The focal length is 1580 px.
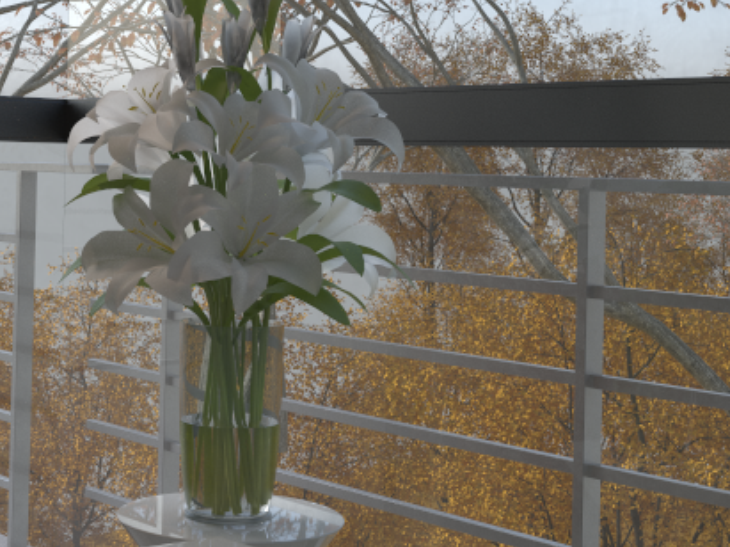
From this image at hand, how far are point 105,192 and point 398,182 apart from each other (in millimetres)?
1513

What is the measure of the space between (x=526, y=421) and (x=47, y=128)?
33.3 metres

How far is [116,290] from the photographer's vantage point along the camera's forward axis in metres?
1.98

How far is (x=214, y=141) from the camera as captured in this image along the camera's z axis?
2100 millimetres

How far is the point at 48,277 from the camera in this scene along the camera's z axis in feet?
19.2

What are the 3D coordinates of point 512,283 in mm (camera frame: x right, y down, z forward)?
(559, 32, 6213)

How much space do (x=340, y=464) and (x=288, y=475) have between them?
53637 mm

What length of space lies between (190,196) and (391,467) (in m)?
50.3

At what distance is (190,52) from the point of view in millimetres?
2015

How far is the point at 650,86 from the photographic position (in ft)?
7.15

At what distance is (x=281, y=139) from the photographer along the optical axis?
79.2 inches

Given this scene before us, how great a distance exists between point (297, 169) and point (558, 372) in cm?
410

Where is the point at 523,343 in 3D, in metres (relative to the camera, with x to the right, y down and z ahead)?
(3.76, 1.65, 39.16)

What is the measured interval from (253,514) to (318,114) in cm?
54

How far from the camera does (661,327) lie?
1446 centimetres

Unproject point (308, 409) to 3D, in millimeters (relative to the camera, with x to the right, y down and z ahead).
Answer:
(-254, 591, 6997)

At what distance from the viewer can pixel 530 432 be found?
3739cm

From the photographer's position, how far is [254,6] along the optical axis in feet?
6.64
